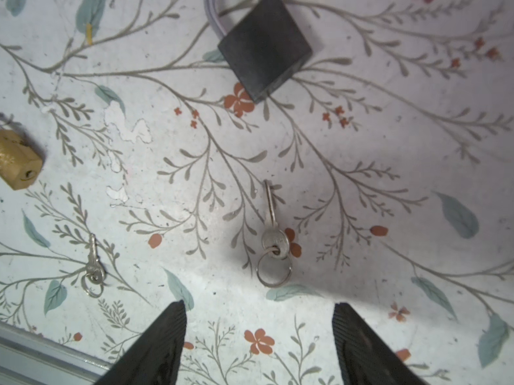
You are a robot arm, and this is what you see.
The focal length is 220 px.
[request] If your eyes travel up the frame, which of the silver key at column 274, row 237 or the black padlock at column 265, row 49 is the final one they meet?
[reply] The black padlock
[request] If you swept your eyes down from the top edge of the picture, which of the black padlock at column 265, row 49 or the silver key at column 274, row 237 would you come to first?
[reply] The black padlock
